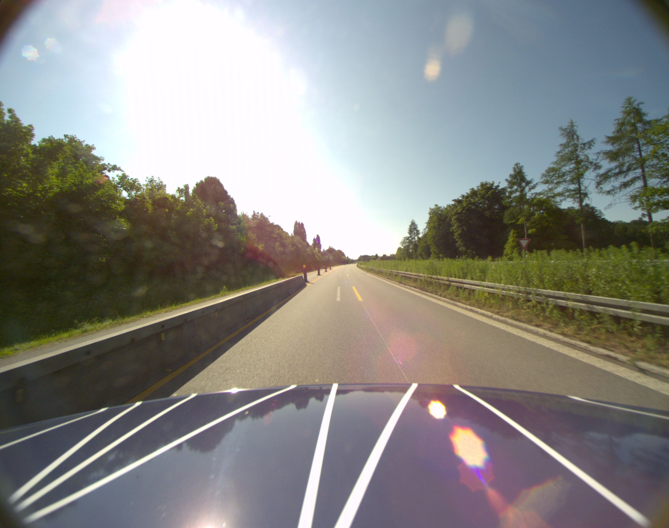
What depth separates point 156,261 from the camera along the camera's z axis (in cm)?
1513

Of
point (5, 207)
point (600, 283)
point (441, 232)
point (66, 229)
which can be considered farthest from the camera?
point (441, 232)

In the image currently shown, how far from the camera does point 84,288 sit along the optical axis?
10692 millimetres

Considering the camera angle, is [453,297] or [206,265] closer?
[453,297]

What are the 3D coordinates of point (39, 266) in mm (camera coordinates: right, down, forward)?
(-11782, 5, 9328)

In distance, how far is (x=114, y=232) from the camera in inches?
483

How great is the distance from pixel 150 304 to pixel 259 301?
8316mm

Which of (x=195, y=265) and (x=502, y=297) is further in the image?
(x=195, y=265)

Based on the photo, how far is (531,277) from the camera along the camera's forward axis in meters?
6.04

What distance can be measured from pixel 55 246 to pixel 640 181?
1363 inches

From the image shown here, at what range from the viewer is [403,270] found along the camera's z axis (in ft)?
57.7

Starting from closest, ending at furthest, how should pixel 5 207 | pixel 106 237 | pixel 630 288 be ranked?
pixel 630 288, pixel 5 207, pixel 106 237

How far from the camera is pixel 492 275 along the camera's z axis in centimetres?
734

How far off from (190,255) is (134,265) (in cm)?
515

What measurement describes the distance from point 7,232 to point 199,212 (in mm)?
13186

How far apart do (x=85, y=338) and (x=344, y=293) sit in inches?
389

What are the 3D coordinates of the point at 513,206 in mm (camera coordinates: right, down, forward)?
(20867, -7037, 27561)

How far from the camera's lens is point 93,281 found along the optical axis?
453 inches

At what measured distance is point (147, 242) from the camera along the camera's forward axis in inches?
590

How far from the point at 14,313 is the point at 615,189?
33.4 meters

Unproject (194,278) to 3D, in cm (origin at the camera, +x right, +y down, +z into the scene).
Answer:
(-1096, 88, 1824)

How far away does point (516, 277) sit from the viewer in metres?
5.77

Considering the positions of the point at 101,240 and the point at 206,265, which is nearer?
the point at 101,240
